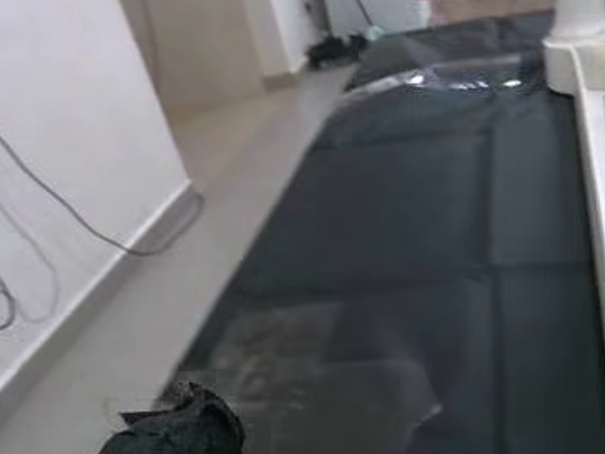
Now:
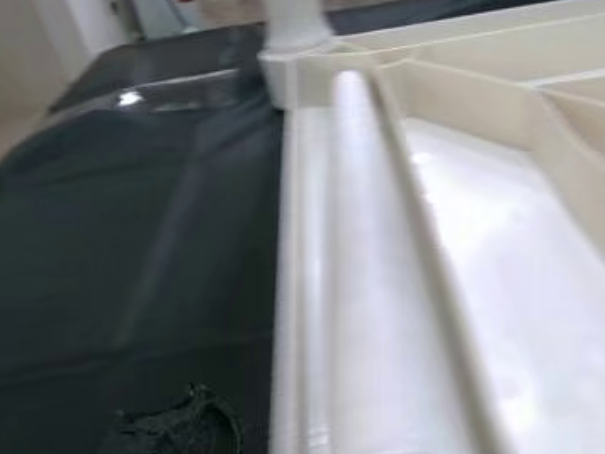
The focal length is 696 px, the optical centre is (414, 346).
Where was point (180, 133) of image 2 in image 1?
[472, 109]
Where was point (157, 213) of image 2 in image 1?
[473, 172]
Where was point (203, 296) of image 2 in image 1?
[540, 236]
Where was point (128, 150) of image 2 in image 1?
[428, 121]
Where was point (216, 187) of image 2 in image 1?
[521, 154]
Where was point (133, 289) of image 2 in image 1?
[475, 229]
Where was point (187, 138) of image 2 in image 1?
[480, 113]
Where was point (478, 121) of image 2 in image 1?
out of view
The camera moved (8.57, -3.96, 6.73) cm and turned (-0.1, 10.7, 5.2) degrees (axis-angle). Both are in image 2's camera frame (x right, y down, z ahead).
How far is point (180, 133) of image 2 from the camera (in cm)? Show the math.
Match in image 1: (472, 109)
Lens distortion: small
With the camera's turn undone = (472, 109) rotated by (0.1, -10.7, -5.2) degrees = (320, 108)
Parallax in x = 320 − 180 = 140 px
Pixels from centre = 320 − 414 = -94 px
Depth = (focal length × move right − pixels from centre × move ahead) ÷ parallax = (696 × 8.57 − (-94) × 6.73) ÷ 140 = (5964.72 − (-632.62)) ÷ 140 = 6597.34 ÷ 140 = 47.1 cm
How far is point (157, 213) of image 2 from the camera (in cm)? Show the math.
Match in image 1: (473, 172)
Lens distortion: small
With the camera's turn undone = (473, 172) rotated by (0.1, -10.7, -5.2) degrees = (327, 171)
Parallax in x = 327 − 157 = 170 px
Pixels from centre = 327 − 414 = -87 px
Depth = (focal length × move right − pixels from centre × move ahead) ÷ parallax = (696 × 8.57 − (-87) × 6.73) ÷ 170 = (5964.72 − (-585.51)) ÷ 170 = 6550.23 ÷ 170 = 38.5 cm
